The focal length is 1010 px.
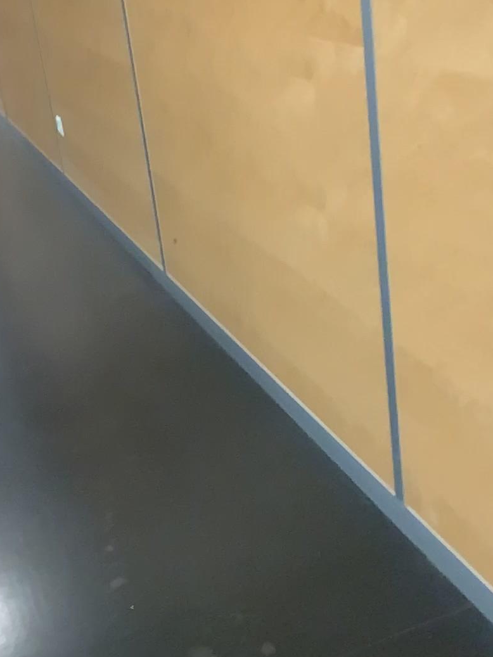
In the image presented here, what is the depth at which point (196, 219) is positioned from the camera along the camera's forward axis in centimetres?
311

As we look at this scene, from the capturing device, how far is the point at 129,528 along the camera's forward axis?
241 cm

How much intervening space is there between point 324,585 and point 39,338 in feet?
5.30

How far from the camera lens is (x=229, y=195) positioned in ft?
9.10

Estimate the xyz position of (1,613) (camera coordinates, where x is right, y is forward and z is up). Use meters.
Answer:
(-0.52, 2.16, -0.60)

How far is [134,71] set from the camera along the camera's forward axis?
3.32 m

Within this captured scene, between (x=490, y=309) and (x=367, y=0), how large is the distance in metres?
0.60

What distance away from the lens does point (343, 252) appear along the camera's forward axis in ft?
7.23

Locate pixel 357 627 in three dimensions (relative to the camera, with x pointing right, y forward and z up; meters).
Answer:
(0.22, 2.03, -0.58)

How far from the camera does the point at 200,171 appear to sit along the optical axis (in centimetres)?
295

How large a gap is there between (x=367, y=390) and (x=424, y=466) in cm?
25

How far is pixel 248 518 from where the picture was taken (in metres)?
2.39

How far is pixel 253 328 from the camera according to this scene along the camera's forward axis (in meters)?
2.91

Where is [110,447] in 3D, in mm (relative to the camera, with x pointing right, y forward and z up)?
(-367, 2745, -320)

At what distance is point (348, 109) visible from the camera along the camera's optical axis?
199 centimetres
